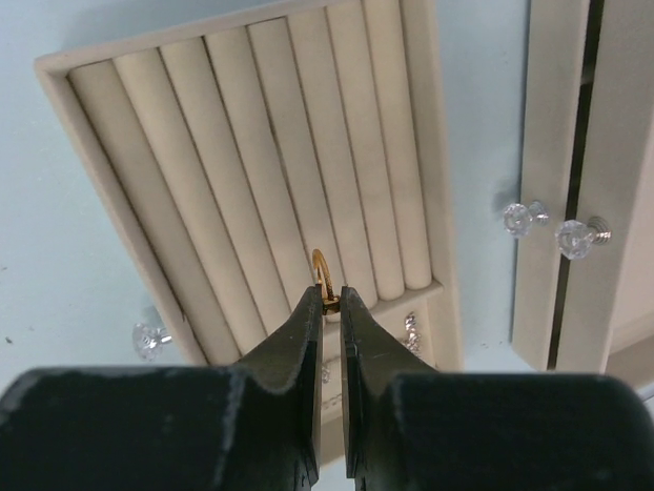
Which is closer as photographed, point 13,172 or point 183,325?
point 13,172

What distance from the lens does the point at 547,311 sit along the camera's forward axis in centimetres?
24.0

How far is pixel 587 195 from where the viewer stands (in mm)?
192

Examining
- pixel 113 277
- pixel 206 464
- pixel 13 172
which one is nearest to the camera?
pixel 206 464

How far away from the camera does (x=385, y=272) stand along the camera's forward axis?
8.22 inches

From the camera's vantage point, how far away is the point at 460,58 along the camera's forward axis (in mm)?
189

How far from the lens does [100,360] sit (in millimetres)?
191

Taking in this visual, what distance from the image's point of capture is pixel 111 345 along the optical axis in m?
0.190

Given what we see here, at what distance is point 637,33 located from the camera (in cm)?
15.0

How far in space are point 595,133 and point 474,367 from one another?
17.4 cm

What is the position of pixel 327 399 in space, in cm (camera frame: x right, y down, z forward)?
(0.0, 4.2, 11.3)

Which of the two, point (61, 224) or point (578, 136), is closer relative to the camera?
point (61, 224)

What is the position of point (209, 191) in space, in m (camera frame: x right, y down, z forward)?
(-0.046, -0.021, 0.163)

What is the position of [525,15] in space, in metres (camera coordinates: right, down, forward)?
(0.094, -0.109, 0.192)

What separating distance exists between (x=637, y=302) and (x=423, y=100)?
0.193 m

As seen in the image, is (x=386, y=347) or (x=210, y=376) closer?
(x=210, y=376)

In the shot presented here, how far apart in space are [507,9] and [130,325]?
226 mm

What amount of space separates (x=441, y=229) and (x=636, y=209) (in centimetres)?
8.3

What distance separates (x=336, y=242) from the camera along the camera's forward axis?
0.194 m

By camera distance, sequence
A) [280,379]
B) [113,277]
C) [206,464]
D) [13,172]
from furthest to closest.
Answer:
1. [113,277]
2. [13,172]
3. [280,379]
4. [206,464]

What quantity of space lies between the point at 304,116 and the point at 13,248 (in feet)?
0.410

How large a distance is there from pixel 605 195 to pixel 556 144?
3.3 centimetres

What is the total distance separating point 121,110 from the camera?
14.2 cm
